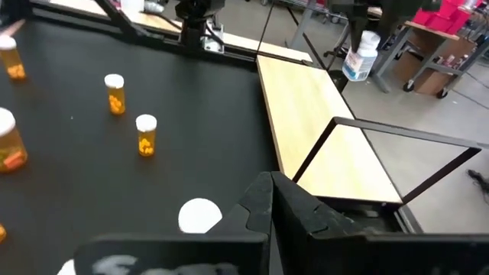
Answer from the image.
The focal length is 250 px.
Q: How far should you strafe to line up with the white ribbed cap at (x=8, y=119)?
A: About 28cm to the left, I think.
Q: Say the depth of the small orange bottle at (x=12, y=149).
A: Estimated at 29cm.
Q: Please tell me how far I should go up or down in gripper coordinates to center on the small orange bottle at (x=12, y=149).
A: It's 6cm down in the gripper's frame.
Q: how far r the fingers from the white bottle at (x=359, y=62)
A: 45cm.
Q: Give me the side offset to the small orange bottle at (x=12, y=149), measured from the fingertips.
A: Looks like 29cm to the left.
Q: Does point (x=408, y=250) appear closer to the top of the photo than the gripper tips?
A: No.
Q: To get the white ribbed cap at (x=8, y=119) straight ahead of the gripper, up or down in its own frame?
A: It's down.
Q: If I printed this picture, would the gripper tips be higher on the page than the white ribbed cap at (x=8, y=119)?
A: No.
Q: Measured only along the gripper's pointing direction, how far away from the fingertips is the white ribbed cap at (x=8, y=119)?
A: Looks like 17cm.
